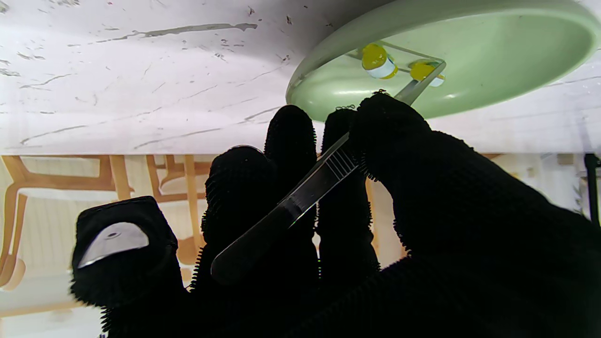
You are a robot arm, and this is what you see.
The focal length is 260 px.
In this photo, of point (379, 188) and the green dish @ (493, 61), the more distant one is point (379, 188).
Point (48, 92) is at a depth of 13.1 centimeters.
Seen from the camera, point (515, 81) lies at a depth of 10.1 centimeters.
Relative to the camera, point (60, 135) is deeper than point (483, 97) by 9.5 centimeters.
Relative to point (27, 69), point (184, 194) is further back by 29.3 centimeters.
